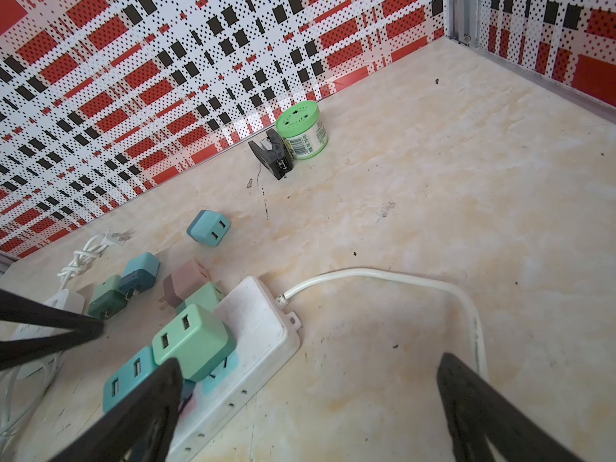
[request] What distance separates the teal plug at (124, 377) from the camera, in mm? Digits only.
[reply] 182
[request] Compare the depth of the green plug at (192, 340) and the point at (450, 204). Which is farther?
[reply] point at (450, 204)
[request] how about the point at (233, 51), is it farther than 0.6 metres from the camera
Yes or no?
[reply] No.
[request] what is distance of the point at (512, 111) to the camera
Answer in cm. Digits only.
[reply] 27.7
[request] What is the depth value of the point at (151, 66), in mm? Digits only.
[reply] 472
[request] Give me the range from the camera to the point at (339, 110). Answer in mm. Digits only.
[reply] 433
